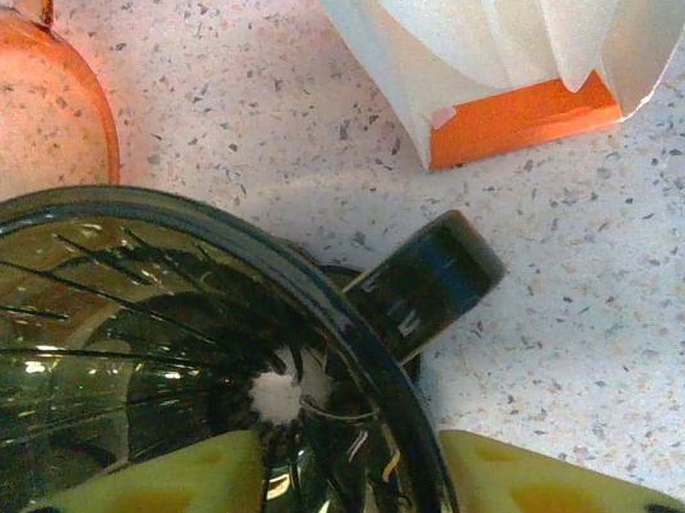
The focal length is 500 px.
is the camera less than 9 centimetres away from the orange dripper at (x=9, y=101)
No
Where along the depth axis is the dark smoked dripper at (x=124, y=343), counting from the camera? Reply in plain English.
Around 12.3 centimetres.
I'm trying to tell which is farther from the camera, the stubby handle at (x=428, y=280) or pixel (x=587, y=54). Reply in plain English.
Looks like pixel (x=587, y=54).
